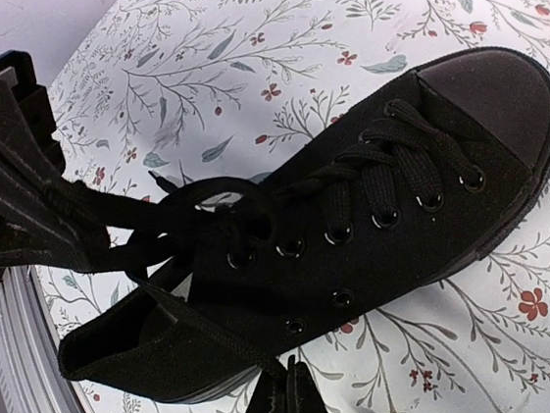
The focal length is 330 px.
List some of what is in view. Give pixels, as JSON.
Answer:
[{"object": "laces", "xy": [398, 162]}]

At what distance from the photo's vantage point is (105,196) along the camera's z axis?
3.48 inches

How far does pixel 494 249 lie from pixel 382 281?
0.206 ft

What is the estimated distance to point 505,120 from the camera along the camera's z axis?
99 millimetres

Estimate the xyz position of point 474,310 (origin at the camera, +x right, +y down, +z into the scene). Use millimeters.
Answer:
(85, 45, 120)

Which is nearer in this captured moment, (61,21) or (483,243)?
(483,243)

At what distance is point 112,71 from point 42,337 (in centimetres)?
30.6

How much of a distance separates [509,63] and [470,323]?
11.0cm

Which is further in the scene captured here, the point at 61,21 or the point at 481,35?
the point at 61,21

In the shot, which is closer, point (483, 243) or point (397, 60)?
point (483, 243)

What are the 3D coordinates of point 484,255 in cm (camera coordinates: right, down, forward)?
(8.2, 1.9, 11.3)

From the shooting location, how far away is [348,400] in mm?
131

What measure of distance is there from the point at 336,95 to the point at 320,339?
13.5cm

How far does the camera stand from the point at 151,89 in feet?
0.93

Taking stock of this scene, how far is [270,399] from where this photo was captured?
0.234 feet

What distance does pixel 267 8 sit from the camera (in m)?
0.25

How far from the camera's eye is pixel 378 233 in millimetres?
104

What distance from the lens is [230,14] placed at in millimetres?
271
